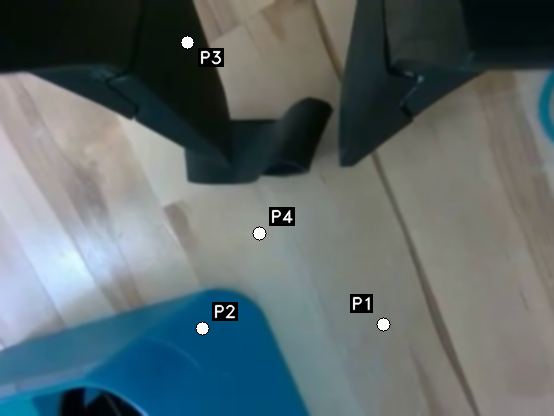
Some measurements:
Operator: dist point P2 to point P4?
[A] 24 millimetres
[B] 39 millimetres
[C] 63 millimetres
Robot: [B] 39 millimetres
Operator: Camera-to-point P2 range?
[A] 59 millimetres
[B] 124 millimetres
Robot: [B] 124 millimetres
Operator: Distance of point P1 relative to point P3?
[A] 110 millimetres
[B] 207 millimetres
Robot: [A] 110 millimetres
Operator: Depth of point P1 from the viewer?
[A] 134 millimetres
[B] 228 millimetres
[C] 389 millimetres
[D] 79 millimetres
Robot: [A] 134 millimetres
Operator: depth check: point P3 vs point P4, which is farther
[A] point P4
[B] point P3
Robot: [A] point P4
